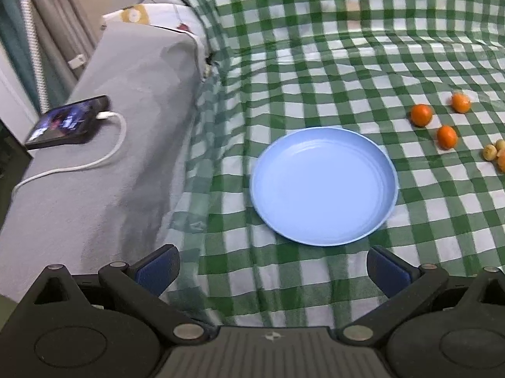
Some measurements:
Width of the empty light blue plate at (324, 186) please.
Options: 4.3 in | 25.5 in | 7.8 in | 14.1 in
7.8 in

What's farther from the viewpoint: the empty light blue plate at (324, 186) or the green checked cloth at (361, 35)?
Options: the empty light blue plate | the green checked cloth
the green checked cloth

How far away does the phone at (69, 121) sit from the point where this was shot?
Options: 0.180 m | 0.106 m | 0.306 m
0.306 m

